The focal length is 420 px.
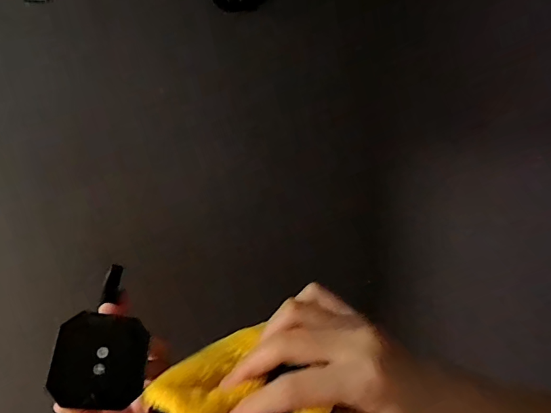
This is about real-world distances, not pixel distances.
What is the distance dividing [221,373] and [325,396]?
3.02 inches

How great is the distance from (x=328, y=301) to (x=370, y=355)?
2.12 inches

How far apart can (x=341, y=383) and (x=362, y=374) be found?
0.012m

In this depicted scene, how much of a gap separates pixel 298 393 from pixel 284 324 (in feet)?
0.140

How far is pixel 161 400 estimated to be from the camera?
0.238 meters

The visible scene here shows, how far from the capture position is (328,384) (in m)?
0.226

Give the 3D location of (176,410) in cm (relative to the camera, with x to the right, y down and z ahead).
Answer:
(-5.5, 11.3, 23.3)

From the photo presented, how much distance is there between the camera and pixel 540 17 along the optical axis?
19.9cm

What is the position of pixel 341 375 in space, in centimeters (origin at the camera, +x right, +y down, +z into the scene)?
(3.6, 9.1, 22.8)

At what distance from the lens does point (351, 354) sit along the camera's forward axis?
0.236 metres

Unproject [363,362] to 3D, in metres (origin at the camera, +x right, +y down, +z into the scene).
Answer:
(0.048, 0.085, 0.231)

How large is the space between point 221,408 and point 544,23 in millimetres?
253

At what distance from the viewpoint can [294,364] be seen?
24.6 cm

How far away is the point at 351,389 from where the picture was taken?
0.225 meters

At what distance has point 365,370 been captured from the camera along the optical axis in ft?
0.750

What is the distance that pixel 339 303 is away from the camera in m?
0.282

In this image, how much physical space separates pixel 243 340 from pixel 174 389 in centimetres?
6.5

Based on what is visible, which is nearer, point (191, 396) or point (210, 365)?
point (191, 396)

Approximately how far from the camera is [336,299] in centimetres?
28.3

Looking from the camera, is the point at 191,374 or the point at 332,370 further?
the point at 191,374
